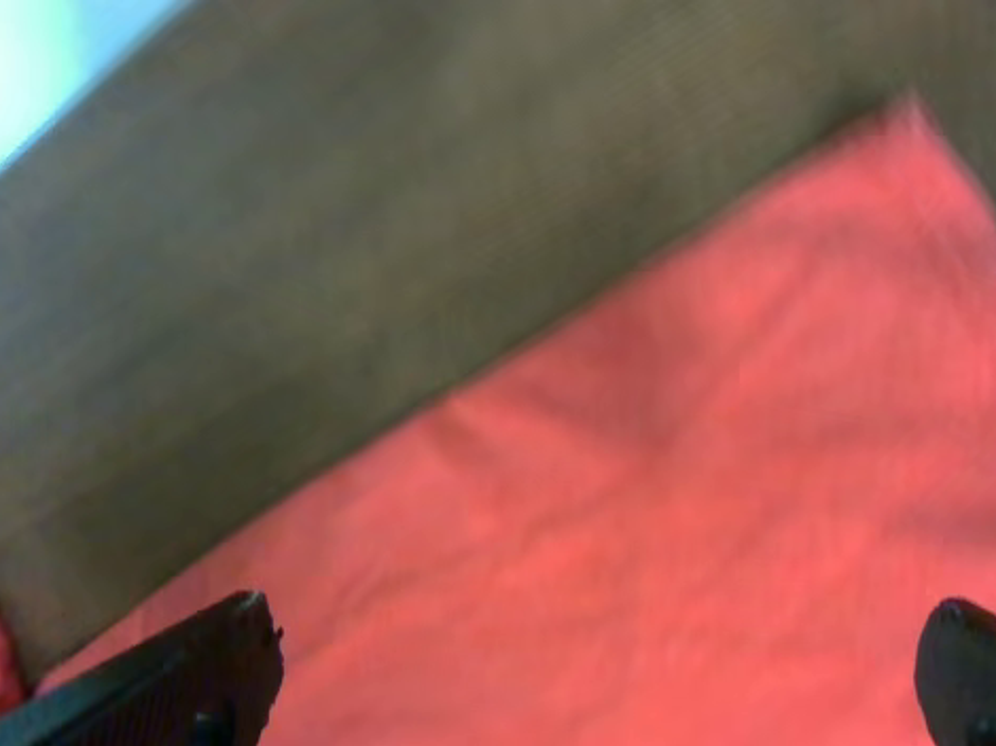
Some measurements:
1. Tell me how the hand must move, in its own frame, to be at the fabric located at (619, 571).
0.6 centimetres right, 6.4 centimetres down, 8.9 centimetres forward
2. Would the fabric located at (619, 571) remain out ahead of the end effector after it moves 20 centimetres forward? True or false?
false
